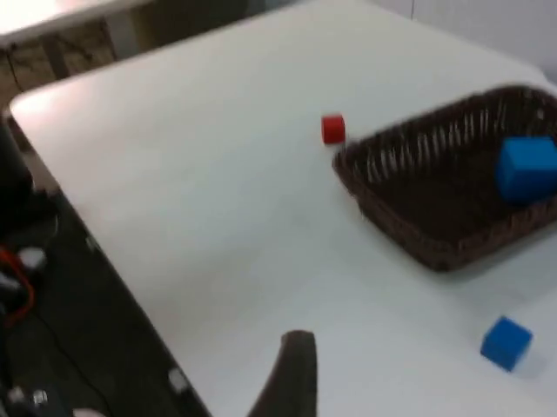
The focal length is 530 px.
Query: I'm about to grab the small red cube. How wide is it? Report lengths in cm. Round it. Spell it out.
Result: Three centimetres
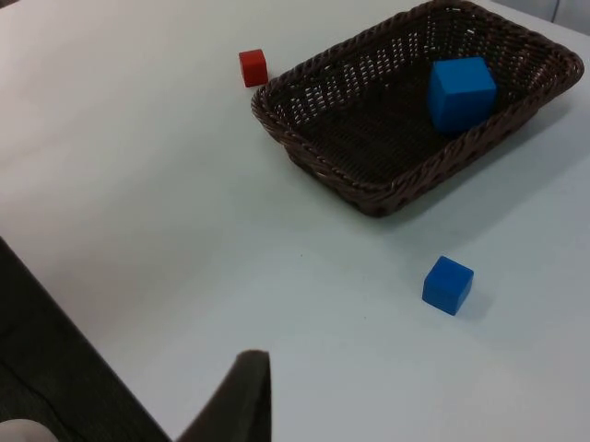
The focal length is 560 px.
Query: I'm about to grab the small blue block @ (447, 283). How wide is it? Report lengths in cm. Round it. Spell it out.
Result: Three centimetres
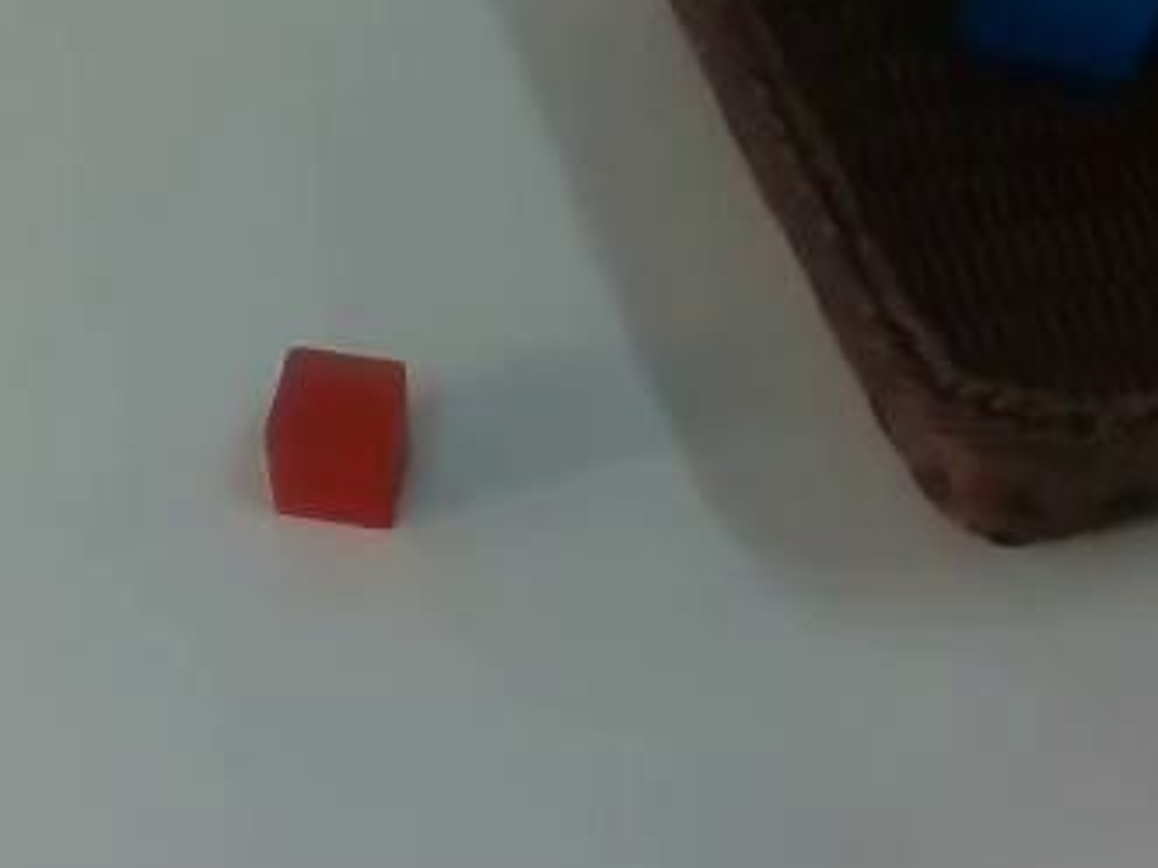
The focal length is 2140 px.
Query: I'm about to grab the red block. How wide is it? Report lengths in cm. Round it. Spell it out.
Result: Three centimetres
